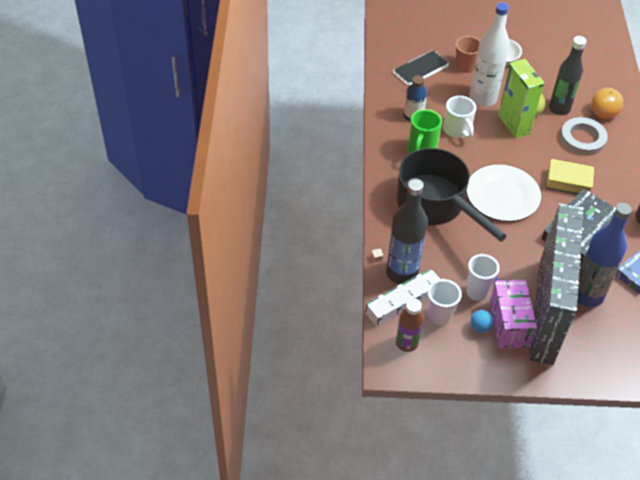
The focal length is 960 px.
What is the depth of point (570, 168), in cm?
239.3
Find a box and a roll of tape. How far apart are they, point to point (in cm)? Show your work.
Box: at (557, 284), depth ≈ 195.4 cm
Roll of tape: at (586, 126), depth ≈ 252.4 cm
Gap across the image ≈ 44.5 cm
Depth gap = 252.4 − 195.4 = 57.0 cm
Straight-line distance = √(gap across the image² + depth gap²) = √(44.5² + 57.0²) = 72.3 cm
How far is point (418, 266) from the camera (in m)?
2.173
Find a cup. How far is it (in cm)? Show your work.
Location: (481, 276)
Opposite edges: (480, 300), (485, 255)
Size in the image = √((485 − 480)² + (300 − 255)²) = 45 px
Actual size ≈ 10.3 cm
Distance from the camera = focal length × actual size / size in the image = 960 × 10.3 / 45 = 219.7 cm
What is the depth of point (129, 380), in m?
2.974
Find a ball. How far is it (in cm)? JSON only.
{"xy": [481, 321], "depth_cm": 209.0}
